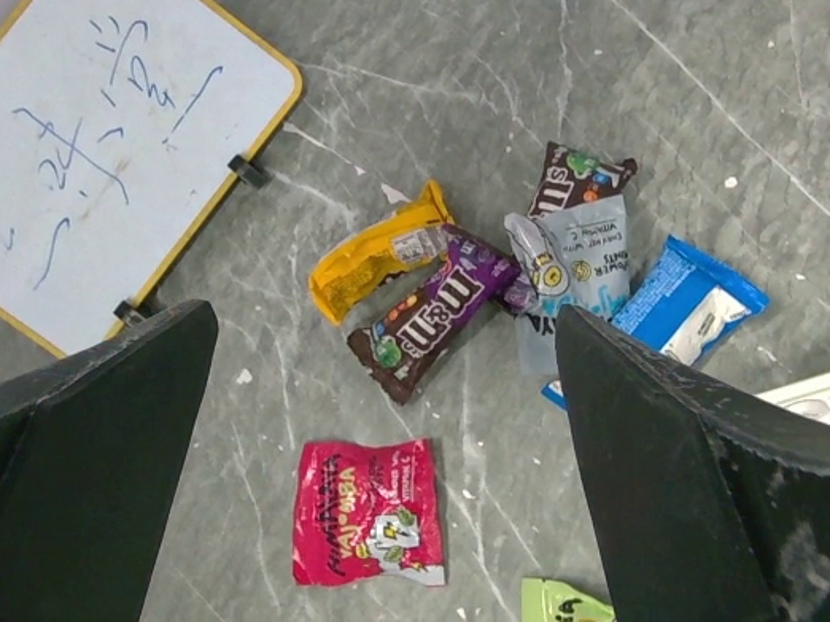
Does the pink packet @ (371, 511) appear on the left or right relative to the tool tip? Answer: left
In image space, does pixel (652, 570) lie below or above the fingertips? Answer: below
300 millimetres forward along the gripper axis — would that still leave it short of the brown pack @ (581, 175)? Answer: nope
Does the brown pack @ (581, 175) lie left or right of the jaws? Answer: right
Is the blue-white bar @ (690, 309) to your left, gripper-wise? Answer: nope
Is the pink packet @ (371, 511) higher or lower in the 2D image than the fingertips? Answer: lower
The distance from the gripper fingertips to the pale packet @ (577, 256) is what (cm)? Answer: roughly 24.4 centimetres
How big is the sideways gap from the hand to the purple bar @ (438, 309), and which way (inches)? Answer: right: 0.6 inches
